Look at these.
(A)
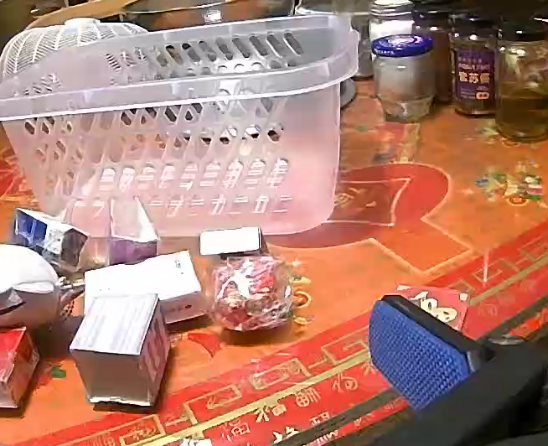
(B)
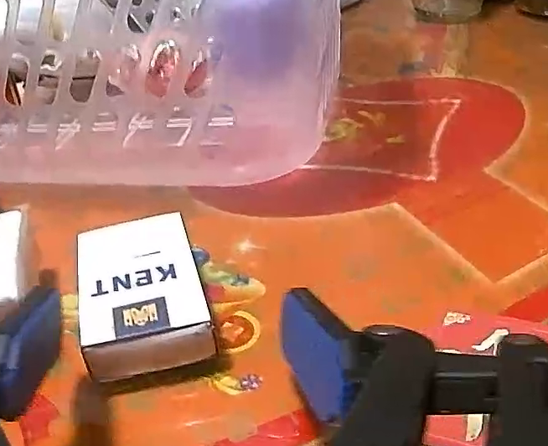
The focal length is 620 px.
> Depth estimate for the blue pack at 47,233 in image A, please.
Roughly 43.7 centimeters
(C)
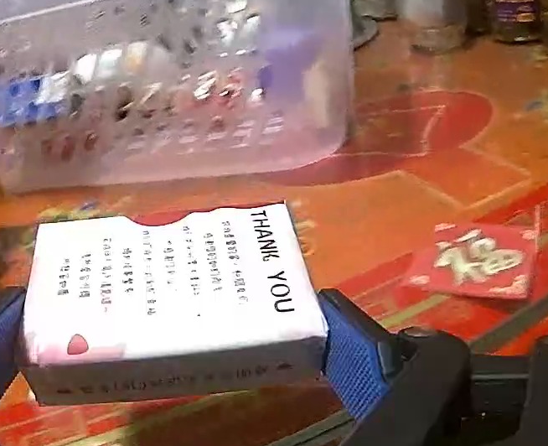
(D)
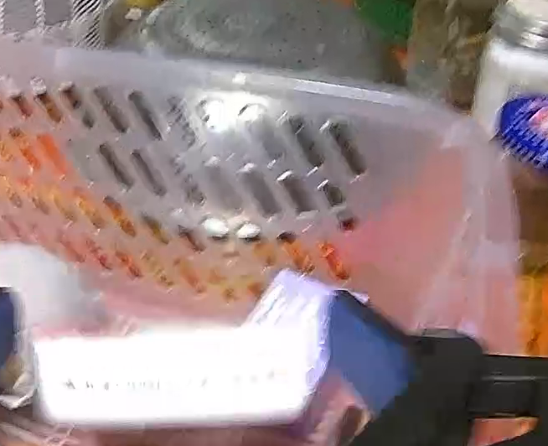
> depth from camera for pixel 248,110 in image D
Roughly 23.3 centimeters
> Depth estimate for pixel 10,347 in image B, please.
Roughly 9.2 centimeters
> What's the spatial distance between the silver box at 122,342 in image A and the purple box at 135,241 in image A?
Roughly 10.6 centimeters
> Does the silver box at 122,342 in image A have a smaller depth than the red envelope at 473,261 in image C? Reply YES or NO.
NO
